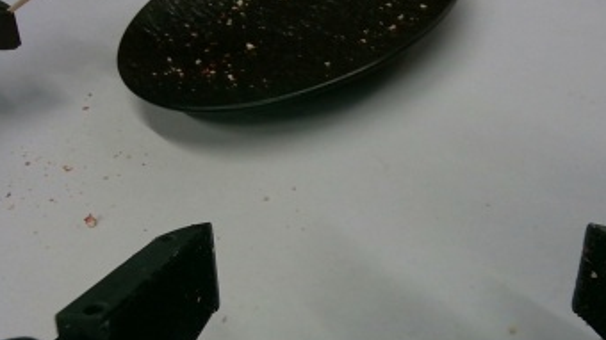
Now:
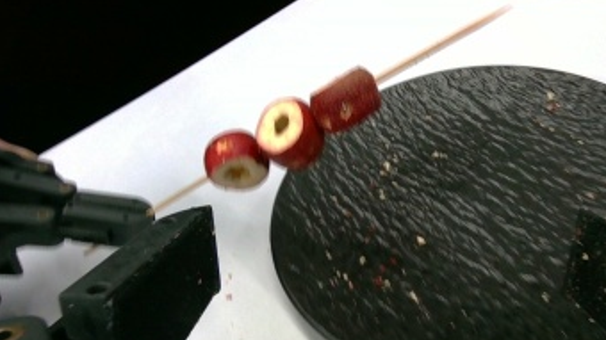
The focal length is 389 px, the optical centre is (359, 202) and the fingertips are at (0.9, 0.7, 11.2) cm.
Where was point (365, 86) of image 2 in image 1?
out of view
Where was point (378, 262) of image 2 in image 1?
[212, 62]
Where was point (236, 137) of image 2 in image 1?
out of view
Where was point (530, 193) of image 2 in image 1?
[345, 10]
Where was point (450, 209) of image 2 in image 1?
[280, 26]
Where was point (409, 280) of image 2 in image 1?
[231, 69]
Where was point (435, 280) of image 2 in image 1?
[253, 68]
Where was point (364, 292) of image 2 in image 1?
[190, 77]
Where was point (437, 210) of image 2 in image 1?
[270, 28]
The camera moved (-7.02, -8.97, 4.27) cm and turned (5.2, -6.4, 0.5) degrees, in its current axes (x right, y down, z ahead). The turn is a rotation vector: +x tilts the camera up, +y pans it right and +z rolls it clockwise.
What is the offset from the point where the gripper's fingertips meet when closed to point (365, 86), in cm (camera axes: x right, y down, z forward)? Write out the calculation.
In image 1: out of view, so can't triangulate
Estimated depth ≈ 15.5 cm
Right of the camera = (x − centre x) × depth ÷ focal length = (365 − 359) × 15.5 ÷ 389 = 0.2 cm
Down from the camera = (y − centre y) × depth ÷ focal length = (86 − 202) × 15.5 ÷ 389 = -4.6 cm
Offset = (right, down, depth) − fingertips = (0.2, -4.6, 15.5) − (0.9, 0.7, 11.2) = (-0.7, -5.3, 4.3) cm
Between the fingers? no
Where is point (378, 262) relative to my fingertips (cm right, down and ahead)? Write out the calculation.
In image 1: (212, 62)
Lens distortion: small
Corrected for the turn = (212, 62) rotated by (-5.2, 6.4, -0.5) degrees = (262, 106)
Disparity in y = 106 − 262 = -156 px
Pixels from centre = 106 − 202 = -96 px
Depth = (focal length × move down − pixels from centre × move ahead) ÷ disparity = (389 × (-8.97) − (-96) × 4.27) ÷ (-156) = (-3489.33 − (-409.92)) ÷ (-156) = -3079.41 ÷ (-156) = 19.7 cm
Right of the camera = (x − centre x) × depth ÷ focal length = (378 − 359) × 19.7 ÷ 389 = 1.0 cm
Down from the camera = (y − centre y) × depth ÷ focal length = (262 − 202) × 19.7 ÷ 389 = 3.0 cm
Offset = (right, down, depth) − fingertips = (1.0, 3.0, 19.7) − (0.9, 0.7, 11.2) = (0.1, 2.3, 8.5) cm
Between the fingers? no
